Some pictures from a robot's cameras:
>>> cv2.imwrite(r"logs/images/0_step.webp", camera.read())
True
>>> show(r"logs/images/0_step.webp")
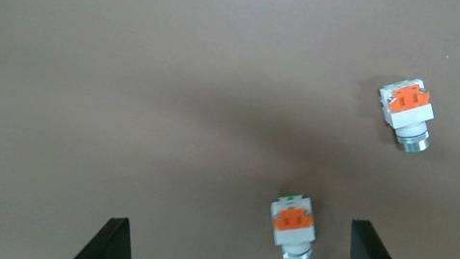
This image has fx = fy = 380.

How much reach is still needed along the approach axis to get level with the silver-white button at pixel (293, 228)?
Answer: 17.8 cm.
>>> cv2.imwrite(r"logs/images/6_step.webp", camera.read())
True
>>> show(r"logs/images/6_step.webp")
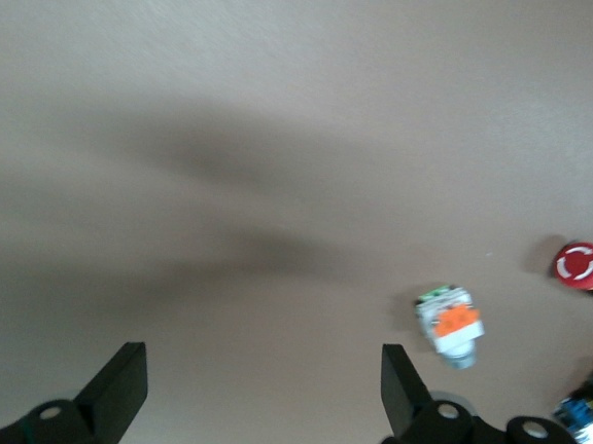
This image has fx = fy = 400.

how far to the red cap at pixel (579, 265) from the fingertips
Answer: 27.8 cm.
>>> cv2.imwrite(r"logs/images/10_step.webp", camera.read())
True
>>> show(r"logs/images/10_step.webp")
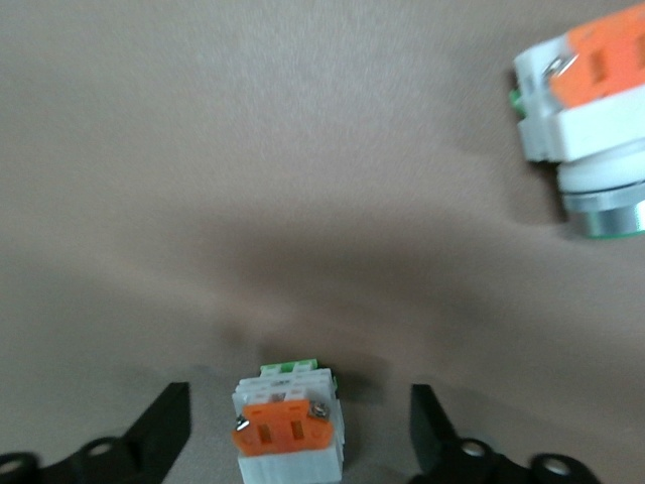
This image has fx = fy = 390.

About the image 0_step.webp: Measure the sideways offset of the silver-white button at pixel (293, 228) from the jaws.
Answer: Right: 3.7 cm.
